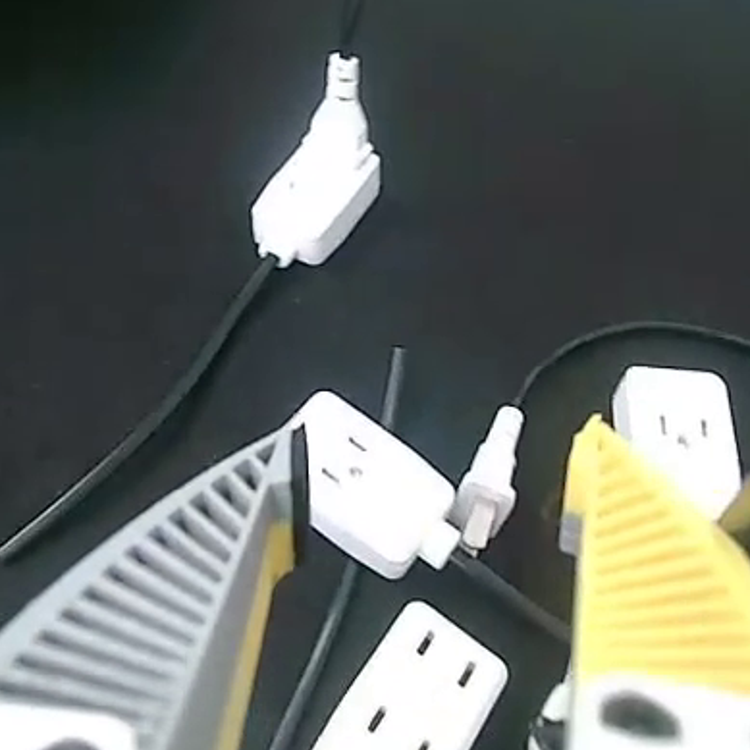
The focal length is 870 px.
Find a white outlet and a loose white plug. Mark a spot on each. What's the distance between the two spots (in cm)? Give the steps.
White outlet: at (369, 490), depth ~ 23.5 cm
Loose white plug: at (486, 479), depth ~ 24.1 cm
Offset in the image plane ~ 3.3 cm
Depth offset = 24.1 - 23.5 = 0.6 cm
Distance = sqrt(offset in the image plane**2 + depth offset**2) = sqrt(3.3**2 + 0.6**2) = 3.4 cm
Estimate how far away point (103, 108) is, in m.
0.359
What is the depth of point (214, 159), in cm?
34.4
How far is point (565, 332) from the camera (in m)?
0.299
